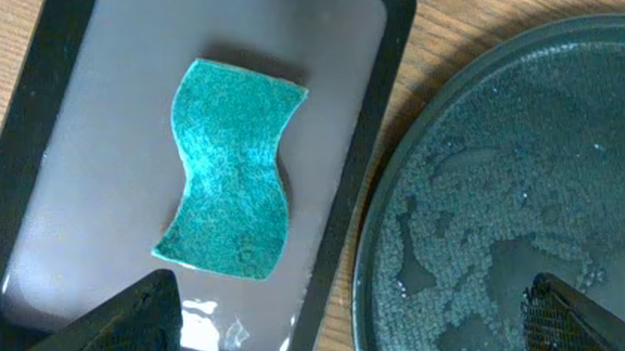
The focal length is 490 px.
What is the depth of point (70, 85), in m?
0.28
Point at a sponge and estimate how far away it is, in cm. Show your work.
Location: (235, 104)
Edges: (215, 271), (243, 69)
Span in pixels = √((243 − 215)² + (271 − 69)²) = 204 px
Physical span ≈ 11.3 cm
Depth = focal length × physical span ÷ span in pixels = 490 × 11.3 ÷ 204 = 27.1 cm
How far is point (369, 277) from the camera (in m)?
0.30
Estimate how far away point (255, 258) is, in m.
0.27
